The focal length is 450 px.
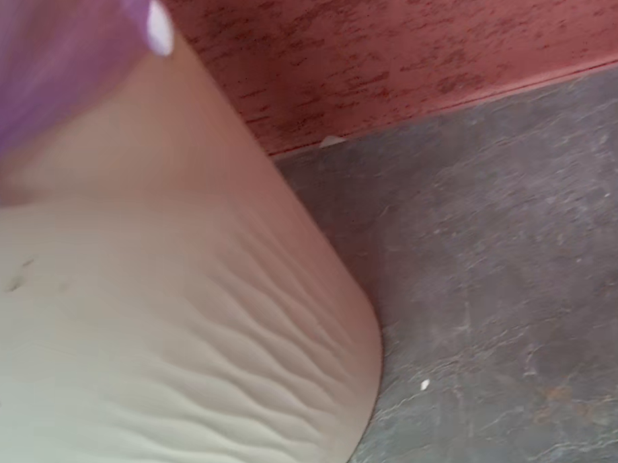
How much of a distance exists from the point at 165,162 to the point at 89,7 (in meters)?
0.048

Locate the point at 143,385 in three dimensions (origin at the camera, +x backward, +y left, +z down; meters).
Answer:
(-0.195, 0.061, 0.057)

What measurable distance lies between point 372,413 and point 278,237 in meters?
0.163

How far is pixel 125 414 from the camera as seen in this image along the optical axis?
0.643ft

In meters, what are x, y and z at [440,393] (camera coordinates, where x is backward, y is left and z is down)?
(-0.314, -0.096, 0.112)

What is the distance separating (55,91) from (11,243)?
0.042 metres

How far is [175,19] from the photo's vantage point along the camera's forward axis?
1.656 ft

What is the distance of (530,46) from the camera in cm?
42.7

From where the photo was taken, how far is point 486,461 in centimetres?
27.1

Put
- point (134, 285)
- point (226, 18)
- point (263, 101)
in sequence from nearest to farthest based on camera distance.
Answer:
point (134, 285) < point (226, 18) < point (263, 101)

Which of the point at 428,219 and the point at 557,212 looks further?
the point at 428,219

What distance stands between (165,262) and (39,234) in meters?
0.041

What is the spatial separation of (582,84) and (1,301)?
448 mm

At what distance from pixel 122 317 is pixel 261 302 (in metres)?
0.067

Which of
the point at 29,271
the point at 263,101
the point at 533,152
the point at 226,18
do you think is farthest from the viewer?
the point at 263,101

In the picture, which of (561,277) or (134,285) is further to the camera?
(561,277)

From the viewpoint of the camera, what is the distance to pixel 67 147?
16.1 cm

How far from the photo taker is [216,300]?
0.690ft

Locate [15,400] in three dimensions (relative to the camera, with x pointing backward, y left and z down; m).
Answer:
(-0.170, 0.089, 0.052)

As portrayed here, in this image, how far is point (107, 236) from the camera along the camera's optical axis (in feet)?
0.563

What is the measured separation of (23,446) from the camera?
0.590ft

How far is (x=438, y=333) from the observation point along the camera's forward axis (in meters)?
0.341

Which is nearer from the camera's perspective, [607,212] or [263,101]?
[607,212]
